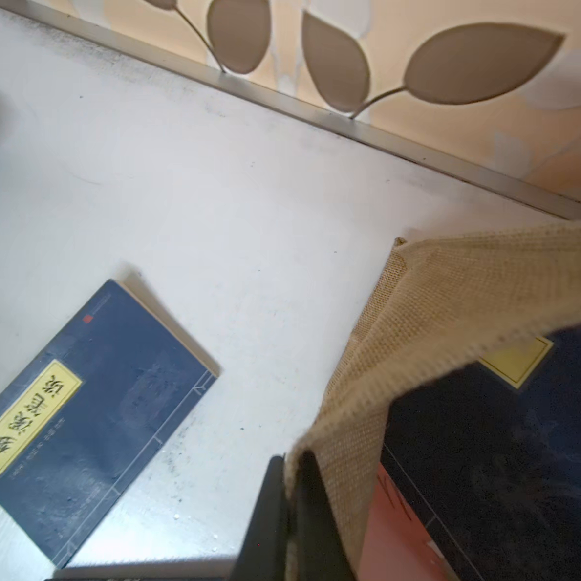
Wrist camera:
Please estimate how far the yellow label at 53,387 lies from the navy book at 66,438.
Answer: About 4.3 centimetres.
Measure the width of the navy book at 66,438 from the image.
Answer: About 13.3 centimetres.
